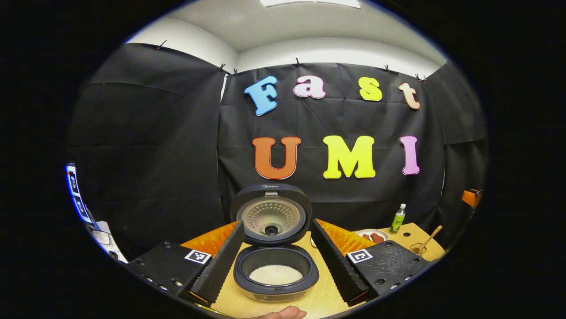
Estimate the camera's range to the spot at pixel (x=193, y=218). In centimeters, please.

It's about 70.4 centimeters away.

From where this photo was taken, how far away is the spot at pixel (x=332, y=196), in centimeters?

Estimated at 81.0 centimeters.

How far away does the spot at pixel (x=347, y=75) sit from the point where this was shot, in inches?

It's roughly 30.1 inches from the lens.

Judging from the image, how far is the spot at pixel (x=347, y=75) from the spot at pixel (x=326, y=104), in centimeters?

Around 35.8 centimeters, point to point.

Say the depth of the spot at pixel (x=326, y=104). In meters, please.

Maybe 0.820 meters.

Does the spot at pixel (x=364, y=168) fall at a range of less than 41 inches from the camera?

Yes

